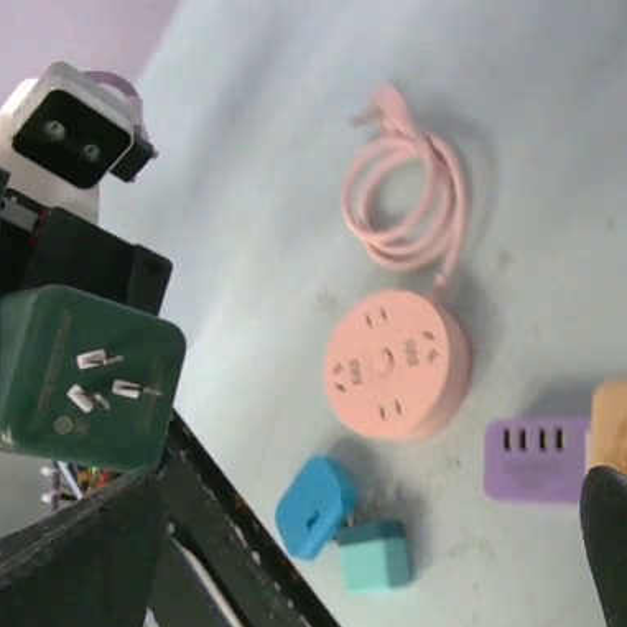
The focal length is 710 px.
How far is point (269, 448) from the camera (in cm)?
55.9
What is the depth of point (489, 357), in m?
0.462
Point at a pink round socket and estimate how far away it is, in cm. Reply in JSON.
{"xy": [399, 346], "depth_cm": 46.8}
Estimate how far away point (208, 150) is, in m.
0.662
